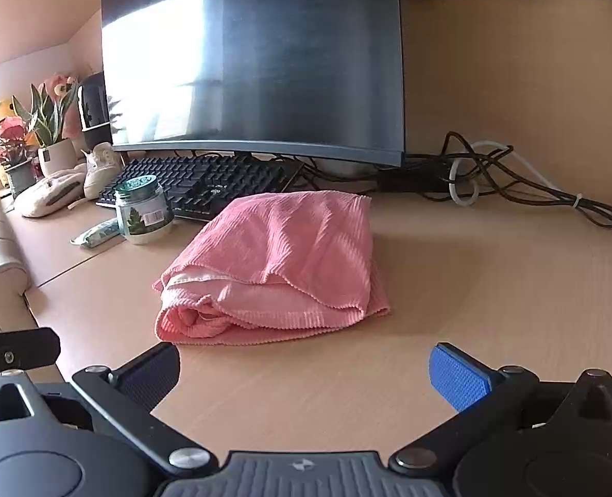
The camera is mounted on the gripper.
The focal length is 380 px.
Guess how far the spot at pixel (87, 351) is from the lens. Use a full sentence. In this image, the depth of the spot at pixel (87, 351) is roughly 12.2 in.
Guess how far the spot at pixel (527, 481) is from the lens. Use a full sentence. In this image, the depth of the spot at pixel (527, 481) is roughly 1.8 in.
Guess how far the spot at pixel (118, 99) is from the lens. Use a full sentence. In this image, the depth of the spot at pixel (118, 99) is roughly 27.3 in.
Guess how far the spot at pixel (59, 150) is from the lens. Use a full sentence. In this image, the depth of the spot at pixel (59, 150) is roughly 41.5 in.
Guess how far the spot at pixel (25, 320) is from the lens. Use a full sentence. In this image, the depth of the spot at pixel (25, 320) is roughly 16.5 in.
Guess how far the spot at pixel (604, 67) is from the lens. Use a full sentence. In this image, the depth of the spot at pixel (604, 67) is roughly 12.6 in.
